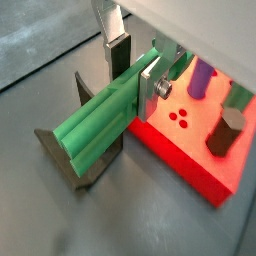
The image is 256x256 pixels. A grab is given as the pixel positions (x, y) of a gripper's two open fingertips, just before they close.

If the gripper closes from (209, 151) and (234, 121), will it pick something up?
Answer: Yes

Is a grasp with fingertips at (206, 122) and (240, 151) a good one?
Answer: Yes

